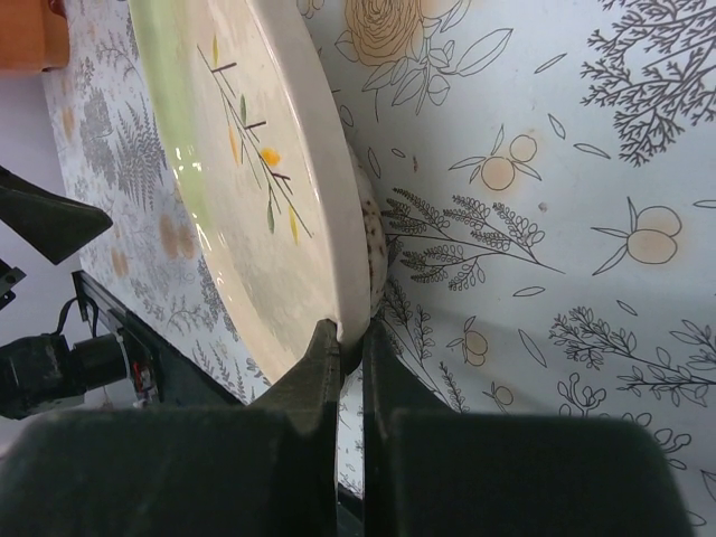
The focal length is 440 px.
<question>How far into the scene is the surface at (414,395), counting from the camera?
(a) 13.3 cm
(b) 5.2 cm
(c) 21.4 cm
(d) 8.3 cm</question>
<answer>d</answer>
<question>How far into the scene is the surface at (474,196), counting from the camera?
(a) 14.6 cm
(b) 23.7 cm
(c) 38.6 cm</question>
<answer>a</answer>
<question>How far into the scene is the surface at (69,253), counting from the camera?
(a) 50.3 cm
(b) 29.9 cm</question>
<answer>b</answer>
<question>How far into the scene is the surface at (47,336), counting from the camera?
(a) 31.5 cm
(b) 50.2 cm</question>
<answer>b</answer>
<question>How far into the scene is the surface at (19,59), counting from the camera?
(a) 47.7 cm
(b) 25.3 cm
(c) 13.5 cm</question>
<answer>a</answer>
